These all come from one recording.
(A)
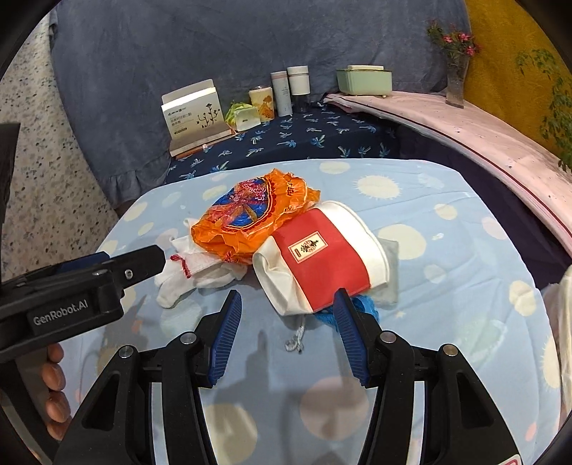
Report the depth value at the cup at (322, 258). About 0.16 m.
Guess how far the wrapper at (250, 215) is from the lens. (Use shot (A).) 0.21 m, roughly.
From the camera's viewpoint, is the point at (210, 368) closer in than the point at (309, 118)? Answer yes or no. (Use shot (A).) Yes.
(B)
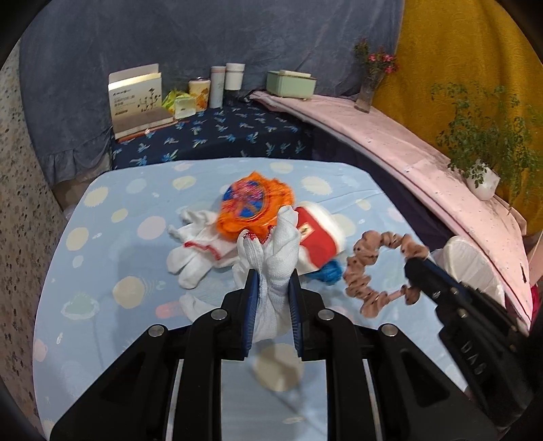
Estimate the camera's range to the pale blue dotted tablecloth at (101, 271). The camera is 0.21 m from the pale blue dotted tablecloth at (101, 271).
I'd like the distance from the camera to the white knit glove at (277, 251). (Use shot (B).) It's 0.12 m away.
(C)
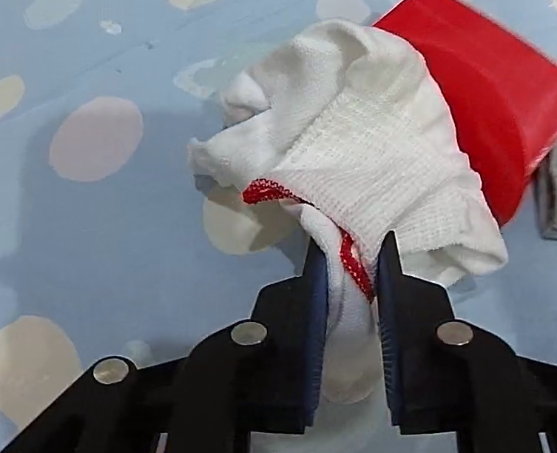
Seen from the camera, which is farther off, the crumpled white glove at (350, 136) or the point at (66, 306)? It's the point at (66, 306).
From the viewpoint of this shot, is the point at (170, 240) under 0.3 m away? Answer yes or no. Yes.
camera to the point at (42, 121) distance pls It's 0.20 m away.
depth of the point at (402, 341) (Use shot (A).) Around 0.07 m.
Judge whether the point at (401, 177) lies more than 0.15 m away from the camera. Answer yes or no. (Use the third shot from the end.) Yes.
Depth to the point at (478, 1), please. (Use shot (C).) I'd say 0.23 m.
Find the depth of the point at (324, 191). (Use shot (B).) I'd estimate 0.40 m.
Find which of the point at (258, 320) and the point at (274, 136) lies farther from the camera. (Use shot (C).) The point at (274, 136), by depth.
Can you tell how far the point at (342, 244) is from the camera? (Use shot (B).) 0.26 m or so.
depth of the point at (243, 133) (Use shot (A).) Maybe 0.65 m.
